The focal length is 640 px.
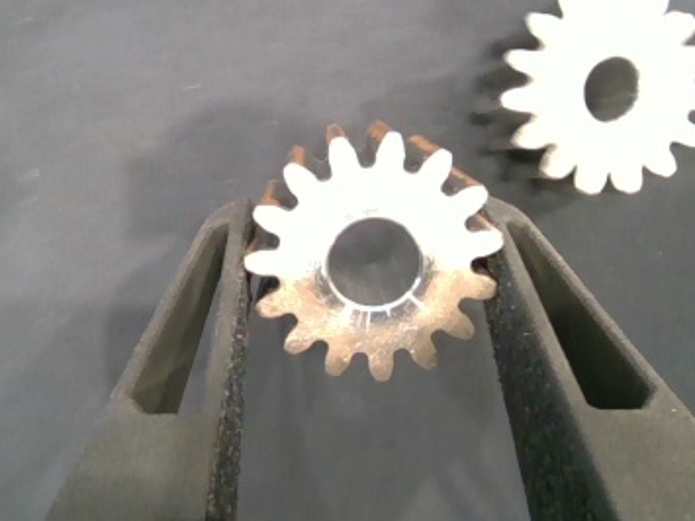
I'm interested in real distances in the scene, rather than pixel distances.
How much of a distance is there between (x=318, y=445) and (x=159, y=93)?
0.112 m

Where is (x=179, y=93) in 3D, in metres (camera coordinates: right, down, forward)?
(-0.047, -0.046, 0.172)

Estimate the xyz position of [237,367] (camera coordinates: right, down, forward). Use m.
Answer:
(-0.016, 0.015, 0.089)

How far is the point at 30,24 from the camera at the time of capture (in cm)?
16.5

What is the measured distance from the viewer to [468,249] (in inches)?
4.10

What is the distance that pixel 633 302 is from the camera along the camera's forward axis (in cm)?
19.5

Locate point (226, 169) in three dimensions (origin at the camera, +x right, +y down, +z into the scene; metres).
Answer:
(-0.034, -0.026, 0.176)

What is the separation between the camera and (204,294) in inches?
3.73

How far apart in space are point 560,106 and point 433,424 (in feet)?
0.322

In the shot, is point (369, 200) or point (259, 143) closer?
point (369, 200)

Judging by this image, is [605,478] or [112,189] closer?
[605,478]

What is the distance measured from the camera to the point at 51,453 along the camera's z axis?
0.603 feet

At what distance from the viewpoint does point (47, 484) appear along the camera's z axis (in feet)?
0.607

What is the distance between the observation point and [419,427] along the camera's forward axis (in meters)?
0.195

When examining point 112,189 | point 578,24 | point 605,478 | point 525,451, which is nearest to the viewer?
point 605,478

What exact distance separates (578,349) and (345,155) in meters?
0.044

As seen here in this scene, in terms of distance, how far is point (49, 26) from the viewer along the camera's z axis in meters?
0.165

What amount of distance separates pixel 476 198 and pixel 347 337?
0.102ft

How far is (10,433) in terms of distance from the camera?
18.2cm

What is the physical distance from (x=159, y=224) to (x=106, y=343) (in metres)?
0.039

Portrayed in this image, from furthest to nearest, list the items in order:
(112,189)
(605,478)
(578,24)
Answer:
(112,189)
(578,24)
(605,478)

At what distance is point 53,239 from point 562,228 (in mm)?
146
